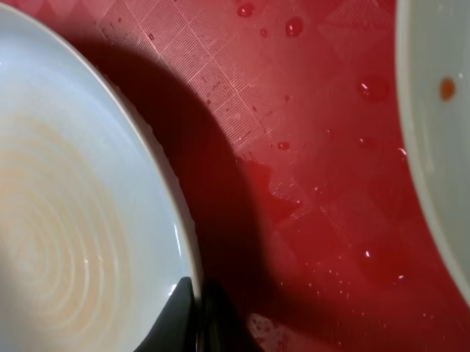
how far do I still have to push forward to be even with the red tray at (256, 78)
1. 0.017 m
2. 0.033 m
1.
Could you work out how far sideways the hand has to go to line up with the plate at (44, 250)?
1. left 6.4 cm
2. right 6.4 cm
1.
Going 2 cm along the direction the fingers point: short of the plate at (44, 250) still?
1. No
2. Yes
2.
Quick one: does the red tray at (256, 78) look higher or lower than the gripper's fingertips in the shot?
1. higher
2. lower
1.
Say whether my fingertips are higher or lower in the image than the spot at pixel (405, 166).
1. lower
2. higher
1.
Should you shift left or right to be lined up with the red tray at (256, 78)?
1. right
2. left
1.
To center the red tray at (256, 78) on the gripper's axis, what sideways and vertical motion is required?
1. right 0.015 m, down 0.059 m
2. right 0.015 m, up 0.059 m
2.
